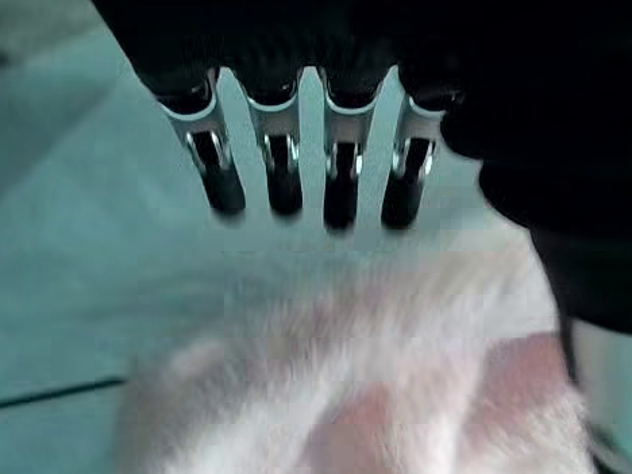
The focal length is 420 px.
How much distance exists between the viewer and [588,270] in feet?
0.213

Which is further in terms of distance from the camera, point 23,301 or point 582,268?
point 23,301

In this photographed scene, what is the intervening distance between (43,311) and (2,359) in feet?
0.186

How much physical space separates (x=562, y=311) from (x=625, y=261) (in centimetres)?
2.2

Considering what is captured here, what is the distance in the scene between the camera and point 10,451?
1.079ft

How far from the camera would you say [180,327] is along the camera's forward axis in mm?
282

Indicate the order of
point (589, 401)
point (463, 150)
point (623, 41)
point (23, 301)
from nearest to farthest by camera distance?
point (623, 41), point (463, 150), point (589, 401), point (23, 301)

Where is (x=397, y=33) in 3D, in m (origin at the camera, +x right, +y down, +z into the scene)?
(0.010, -0.024, 0.051)

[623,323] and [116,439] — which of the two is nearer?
[623,323]

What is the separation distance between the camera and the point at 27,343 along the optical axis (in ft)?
1.011

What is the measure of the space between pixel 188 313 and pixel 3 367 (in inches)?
6.27

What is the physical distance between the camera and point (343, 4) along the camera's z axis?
0.167 ft

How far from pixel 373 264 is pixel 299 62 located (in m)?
0.190

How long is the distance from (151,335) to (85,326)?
2.00 inches

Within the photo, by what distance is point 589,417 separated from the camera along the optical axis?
12.4 centimetres

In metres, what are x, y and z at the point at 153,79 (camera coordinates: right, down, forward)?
(-0.028, -0.027, 0.073)

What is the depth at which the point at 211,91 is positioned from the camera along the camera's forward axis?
10.4 cm

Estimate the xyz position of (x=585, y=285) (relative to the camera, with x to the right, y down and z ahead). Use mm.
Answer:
(44, 8, 68)

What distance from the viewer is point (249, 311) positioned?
0.269 meters

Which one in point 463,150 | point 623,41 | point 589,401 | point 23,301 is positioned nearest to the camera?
point 623,41

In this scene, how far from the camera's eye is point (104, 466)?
31.9 cm

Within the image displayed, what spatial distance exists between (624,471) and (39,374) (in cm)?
35.3
